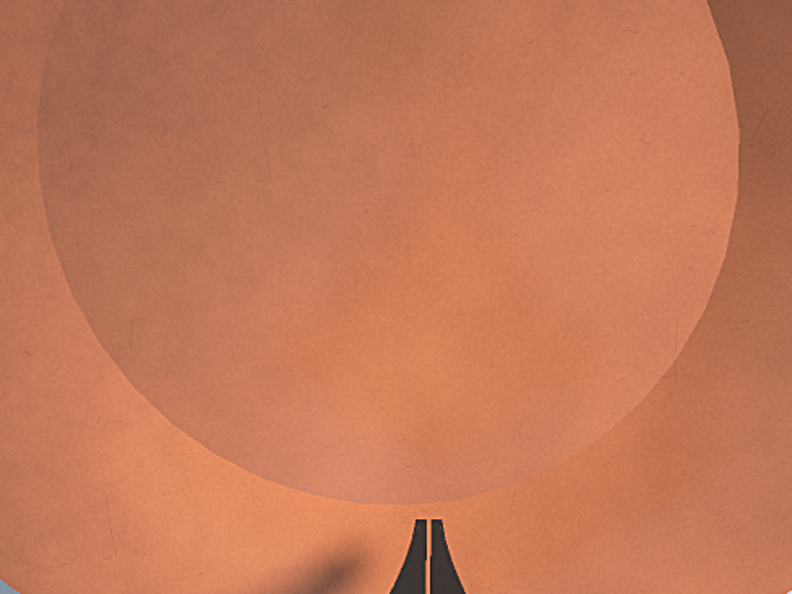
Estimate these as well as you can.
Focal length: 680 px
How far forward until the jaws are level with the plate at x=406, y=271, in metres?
0.013 m
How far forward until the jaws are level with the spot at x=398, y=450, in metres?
0.014 m
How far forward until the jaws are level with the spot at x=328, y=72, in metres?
0.012 m
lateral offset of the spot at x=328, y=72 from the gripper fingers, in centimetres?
left by 1.9 cm
